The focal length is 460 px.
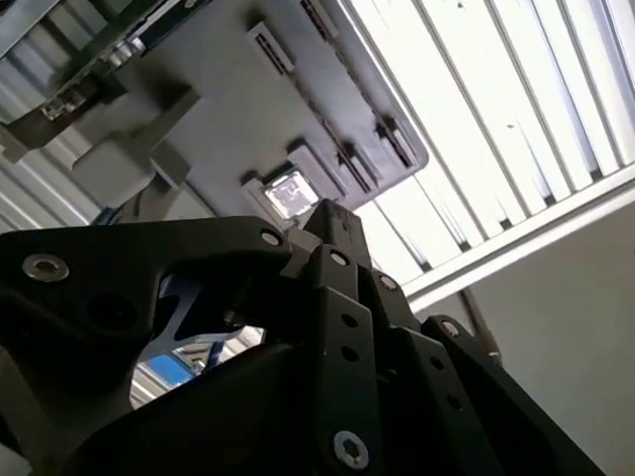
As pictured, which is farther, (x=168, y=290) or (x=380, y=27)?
(x=380, y=27)

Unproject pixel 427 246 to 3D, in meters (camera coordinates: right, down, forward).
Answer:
(0.099, 0.008, 0.411)

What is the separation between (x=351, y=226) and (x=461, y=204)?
26.5 centimetres

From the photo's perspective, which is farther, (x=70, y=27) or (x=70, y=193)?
(x=70, y=193)

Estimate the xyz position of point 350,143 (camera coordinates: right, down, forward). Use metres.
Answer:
(0.025, -0.072, 0.352)

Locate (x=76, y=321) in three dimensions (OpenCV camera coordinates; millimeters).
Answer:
(-35, 12, 65)

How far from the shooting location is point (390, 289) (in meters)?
0.123

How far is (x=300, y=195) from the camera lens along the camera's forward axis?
1.192ft

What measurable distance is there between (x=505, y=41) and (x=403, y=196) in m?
0.136

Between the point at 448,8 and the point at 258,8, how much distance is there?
0.421 feet

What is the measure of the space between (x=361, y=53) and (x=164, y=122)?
144 mm

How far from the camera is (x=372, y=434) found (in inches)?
2.60

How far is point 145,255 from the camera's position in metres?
0.085

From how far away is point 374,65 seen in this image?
1.064 feet

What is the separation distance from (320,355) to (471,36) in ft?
1.017

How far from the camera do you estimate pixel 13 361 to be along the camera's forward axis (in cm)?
6.6

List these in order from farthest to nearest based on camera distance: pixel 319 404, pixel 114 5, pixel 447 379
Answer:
pixel 114 5, pixel 447 379, pixel 319 404

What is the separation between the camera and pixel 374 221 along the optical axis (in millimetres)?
396

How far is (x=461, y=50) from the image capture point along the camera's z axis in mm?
324

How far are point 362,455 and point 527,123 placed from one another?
0.350 meters

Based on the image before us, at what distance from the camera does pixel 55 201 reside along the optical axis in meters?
0.388

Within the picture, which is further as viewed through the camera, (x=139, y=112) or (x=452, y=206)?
(x=452, y=206)

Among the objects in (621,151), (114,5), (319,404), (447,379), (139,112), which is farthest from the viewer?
(621,151)
